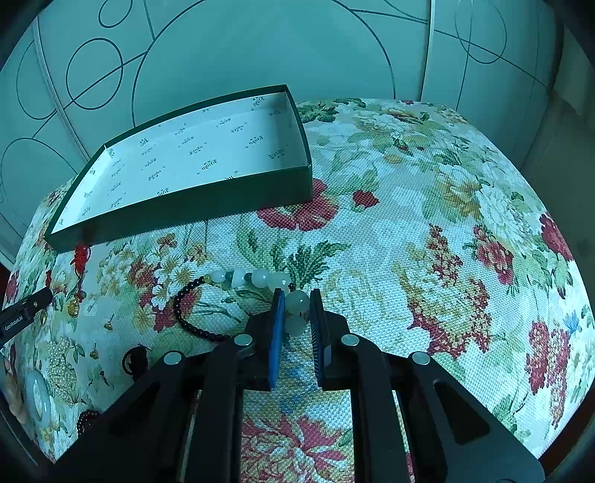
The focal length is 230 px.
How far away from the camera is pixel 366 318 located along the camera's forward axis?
0.403 ft

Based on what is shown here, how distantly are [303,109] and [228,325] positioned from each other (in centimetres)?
29.2

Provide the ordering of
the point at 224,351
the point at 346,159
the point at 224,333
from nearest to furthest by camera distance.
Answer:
1. the point at 224,351
2. the point at 224,333
3. the point at 346,159

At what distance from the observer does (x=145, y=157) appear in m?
0.263

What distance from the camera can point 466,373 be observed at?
9.2 centimetres

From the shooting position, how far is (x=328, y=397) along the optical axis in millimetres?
99

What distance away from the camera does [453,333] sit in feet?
0.357

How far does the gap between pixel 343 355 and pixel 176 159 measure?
273mm

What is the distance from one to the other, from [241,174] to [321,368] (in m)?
0.182

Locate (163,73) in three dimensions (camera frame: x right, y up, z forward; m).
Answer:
(-0.222, 0.275, 0.254)

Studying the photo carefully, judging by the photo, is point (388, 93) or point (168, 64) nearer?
point (168, 64)

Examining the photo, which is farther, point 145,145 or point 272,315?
point 145,145

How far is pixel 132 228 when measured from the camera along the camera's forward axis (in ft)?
0.554

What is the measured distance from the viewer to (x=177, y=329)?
12.5cm

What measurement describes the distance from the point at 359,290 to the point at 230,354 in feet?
0.290

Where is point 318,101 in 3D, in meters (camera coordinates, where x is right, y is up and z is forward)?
(0.032, 0.212, 0.304)

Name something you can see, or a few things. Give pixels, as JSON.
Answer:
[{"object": "bead bracelet", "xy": [231, 293]}, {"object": "white jade bangle", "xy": [37, 401]}]

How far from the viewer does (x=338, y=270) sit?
143 millimetres
